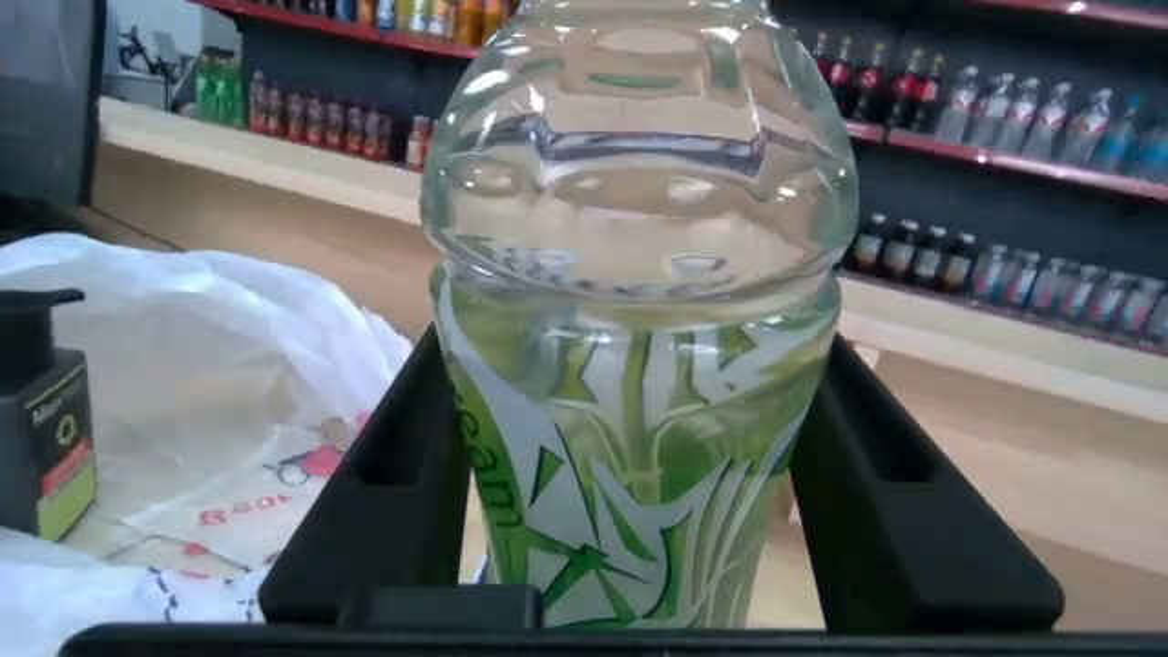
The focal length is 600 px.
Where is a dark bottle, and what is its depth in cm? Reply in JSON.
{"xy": [869, 75], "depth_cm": 168.4}
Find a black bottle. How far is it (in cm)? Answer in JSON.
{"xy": [46, 418], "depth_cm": 28.9}
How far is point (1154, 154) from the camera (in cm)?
155.5
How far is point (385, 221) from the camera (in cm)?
59.2
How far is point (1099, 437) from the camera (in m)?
0.46
